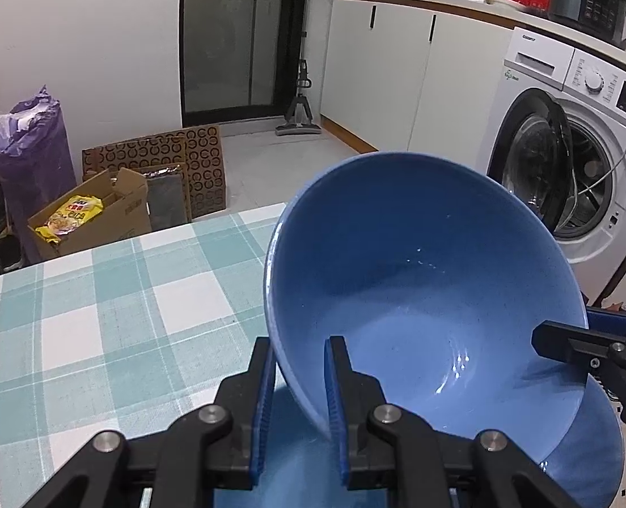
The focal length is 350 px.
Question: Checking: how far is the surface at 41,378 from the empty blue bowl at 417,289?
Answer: 14.2 inches

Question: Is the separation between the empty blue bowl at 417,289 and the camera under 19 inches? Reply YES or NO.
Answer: YES

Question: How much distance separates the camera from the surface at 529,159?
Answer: 34.1 inches

